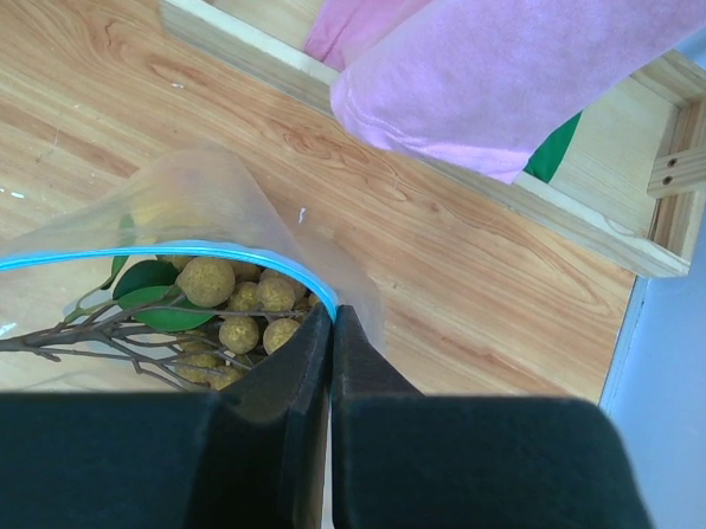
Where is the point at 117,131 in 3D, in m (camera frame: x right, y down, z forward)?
(-0.193, -0.109, 0.374)

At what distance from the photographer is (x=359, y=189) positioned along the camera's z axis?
17.07 inches

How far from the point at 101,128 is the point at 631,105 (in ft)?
1.865

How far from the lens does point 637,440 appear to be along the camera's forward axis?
1.680ft

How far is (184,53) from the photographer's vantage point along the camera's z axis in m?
0.393

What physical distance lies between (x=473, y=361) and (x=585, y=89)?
326mm

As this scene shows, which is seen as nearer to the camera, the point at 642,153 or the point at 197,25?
the point at 197,25

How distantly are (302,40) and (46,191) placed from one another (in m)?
0.253

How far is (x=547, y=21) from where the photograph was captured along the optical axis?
0.147 m

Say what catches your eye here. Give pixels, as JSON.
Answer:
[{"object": "zipper", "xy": [123, 251]}]

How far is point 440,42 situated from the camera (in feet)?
0.571

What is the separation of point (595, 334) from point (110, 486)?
55.7 cm

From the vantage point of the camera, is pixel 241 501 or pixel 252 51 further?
pixel 252 51

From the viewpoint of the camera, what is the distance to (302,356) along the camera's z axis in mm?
98

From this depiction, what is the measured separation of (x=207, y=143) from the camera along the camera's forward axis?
39.5cm

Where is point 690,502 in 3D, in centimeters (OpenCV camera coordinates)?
(32.4, 22.9, 44.2)

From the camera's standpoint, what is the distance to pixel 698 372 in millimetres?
485

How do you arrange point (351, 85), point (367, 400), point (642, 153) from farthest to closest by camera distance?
point (642, 153), point (351, 85), point (367, 400)
